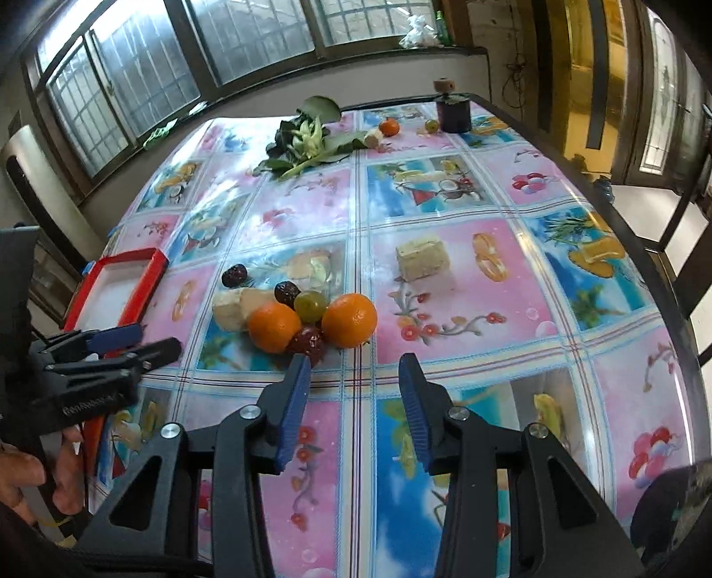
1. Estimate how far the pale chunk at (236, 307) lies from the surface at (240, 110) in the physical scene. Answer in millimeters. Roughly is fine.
1321 millimeters
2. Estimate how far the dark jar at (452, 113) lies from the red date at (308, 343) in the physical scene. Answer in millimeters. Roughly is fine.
397 millimeters
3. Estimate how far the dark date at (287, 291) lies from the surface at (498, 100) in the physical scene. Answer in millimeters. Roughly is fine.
1492 millimeters
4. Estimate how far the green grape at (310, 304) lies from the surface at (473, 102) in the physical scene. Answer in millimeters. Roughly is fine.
567 millimeters
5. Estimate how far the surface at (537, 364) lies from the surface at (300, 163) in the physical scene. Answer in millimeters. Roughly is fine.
390 millimeters
